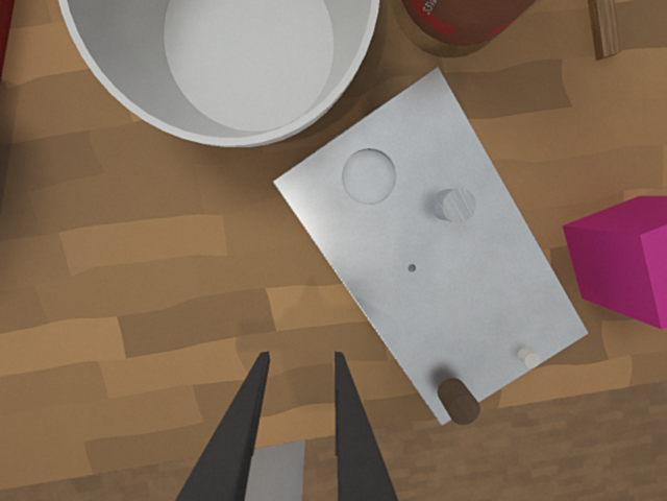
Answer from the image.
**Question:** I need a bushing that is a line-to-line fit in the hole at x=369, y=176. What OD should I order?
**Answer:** Around 1.0 inches

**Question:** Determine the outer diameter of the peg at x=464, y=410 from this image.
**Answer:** Around 0.6 inches

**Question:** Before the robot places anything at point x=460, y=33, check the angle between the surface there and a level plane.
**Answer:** Around 90 degrees

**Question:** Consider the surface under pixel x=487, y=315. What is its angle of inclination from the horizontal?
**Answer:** Around 0 degrees

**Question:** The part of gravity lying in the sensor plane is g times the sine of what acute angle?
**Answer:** Around 10 degrees

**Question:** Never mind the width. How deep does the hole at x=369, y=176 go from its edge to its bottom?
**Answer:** Around 0.2 inches

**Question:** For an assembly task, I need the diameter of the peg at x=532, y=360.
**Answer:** Around 0.3 inches

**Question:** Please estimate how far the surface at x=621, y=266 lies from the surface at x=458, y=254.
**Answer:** Around 3.2 inches

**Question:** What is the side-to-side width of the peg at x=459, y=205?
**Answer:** Around 0.6 inches

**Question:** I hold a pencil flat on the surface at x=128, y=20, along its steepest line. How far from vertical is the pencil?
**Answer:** Around 16 degrees

